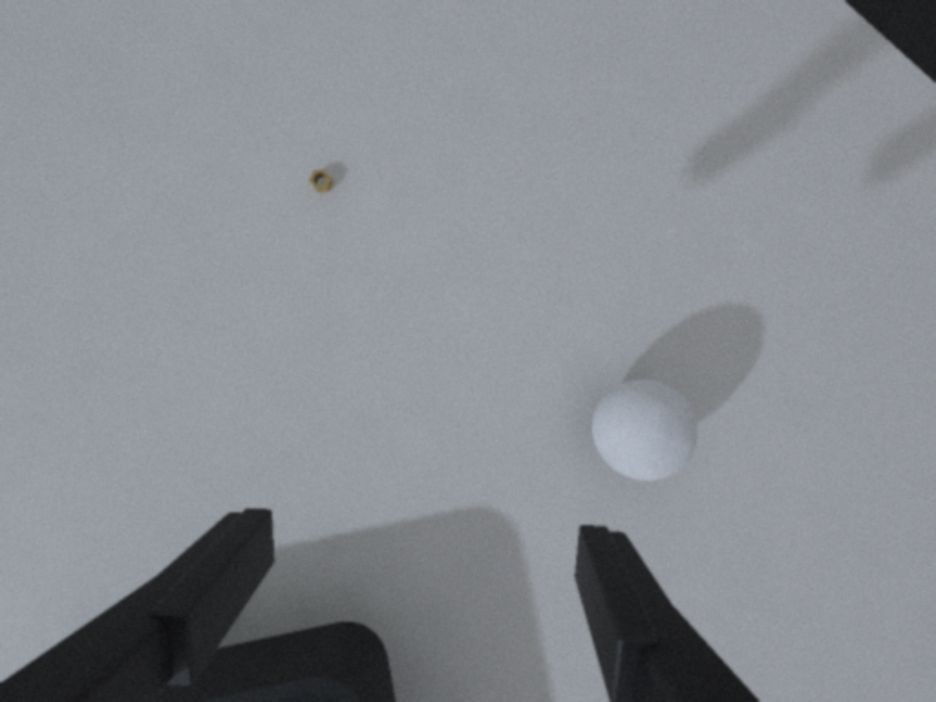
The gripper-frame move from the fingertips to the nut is 6.6 cm left, 9.5 cm up and 14.6 cm forward.
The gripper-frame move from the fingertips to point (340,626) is 4.9 cm left, 9.9 cm down and 8.6 cm forward.
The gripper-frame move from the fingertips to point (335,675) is 4.0 cm left, 8.8 cm down and 5.0 cm forward.
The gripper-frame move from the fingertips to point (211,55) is 12.6 cm left, 16.2 cm up and 17.1 cm forward.
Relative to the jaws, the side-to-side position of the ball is 7.6 cm right.
